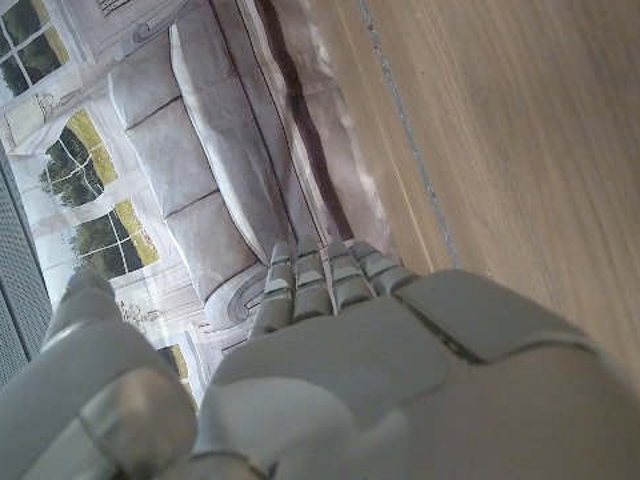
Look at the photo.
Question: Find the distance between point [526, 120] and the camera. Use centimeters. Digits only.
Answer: 20.1

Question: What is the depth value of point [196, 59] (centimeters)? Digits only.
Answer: 57.3

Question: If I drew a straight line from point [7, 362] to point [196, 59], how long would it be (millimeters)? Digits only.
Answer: 1395

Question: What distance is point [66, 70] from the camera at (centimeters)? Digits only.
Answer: 64.9

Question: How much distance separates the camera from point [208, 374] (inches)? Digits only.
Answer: 25.5

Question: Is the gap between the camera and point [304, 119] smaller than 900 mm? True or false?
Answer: True

